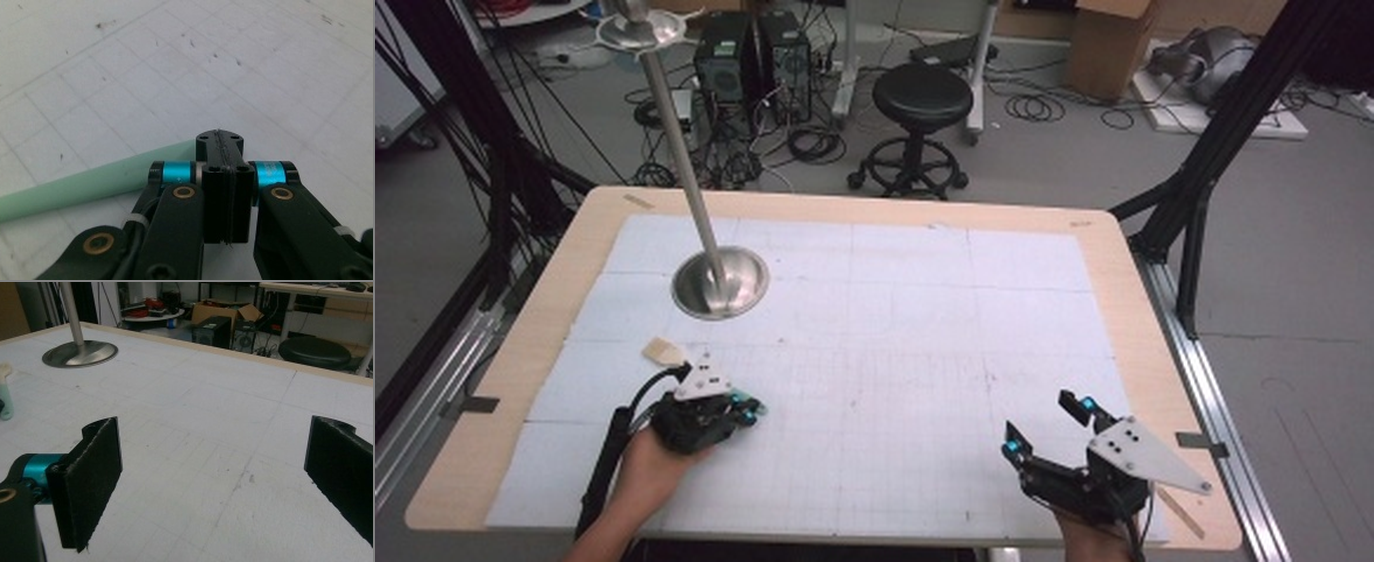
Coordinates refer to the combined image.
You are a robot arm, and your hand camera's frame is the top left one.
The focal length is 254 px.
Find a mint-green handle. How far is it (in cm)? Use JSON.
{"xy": [73, 189], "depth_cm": 10.7}
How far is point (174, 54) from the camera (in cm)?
14.8
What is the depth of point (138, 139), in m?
0.12
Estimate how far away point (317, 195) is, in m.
0.11
